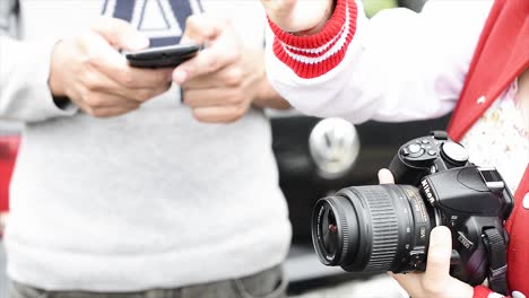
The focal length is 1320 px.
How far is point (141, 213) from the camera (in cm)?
121.7
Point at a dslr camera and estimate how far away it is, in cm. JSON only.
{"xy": [418, 212], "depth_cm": 100.0}
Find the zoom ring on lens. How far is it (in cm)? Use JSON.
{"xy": [381, 228], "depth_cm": 99.2}
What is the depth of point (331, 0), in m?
0.970
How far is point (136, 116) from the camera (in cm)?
120.1
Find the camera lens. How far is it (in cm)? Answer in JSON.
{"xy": [372, 228], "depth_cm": 98.8}
